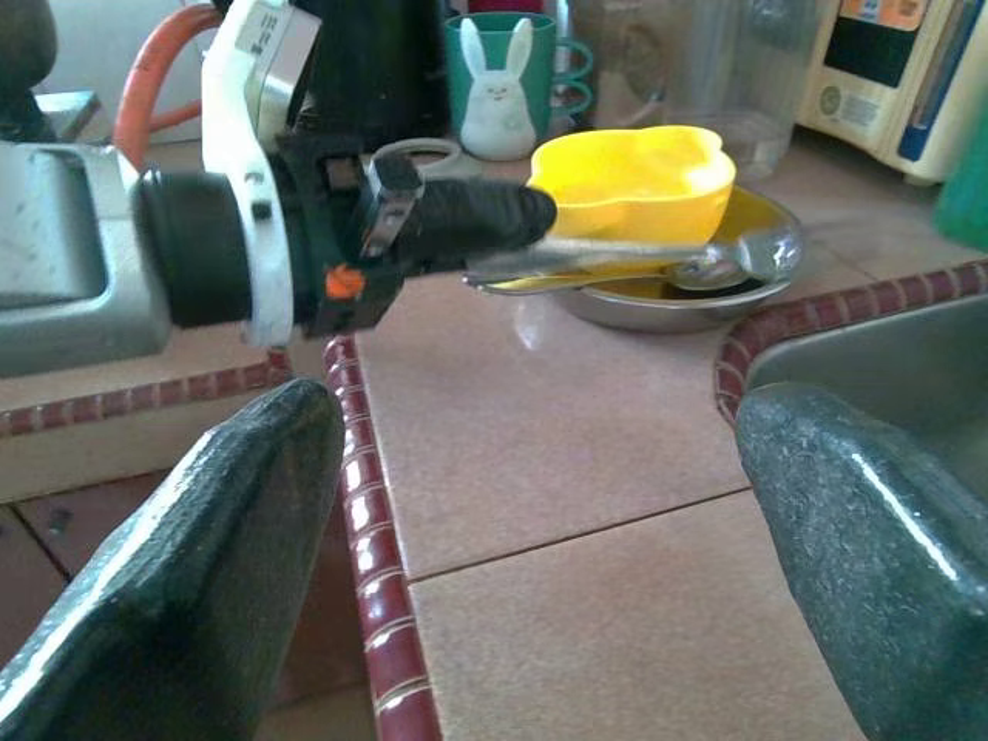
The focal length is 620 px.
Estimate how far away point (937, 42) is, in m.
0.360
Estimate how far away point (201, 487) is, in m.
0.066
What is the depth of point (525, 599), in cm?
19.9
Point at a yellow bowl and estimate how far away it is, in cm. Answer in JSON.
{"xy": [656, 184], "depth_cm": 36.0}
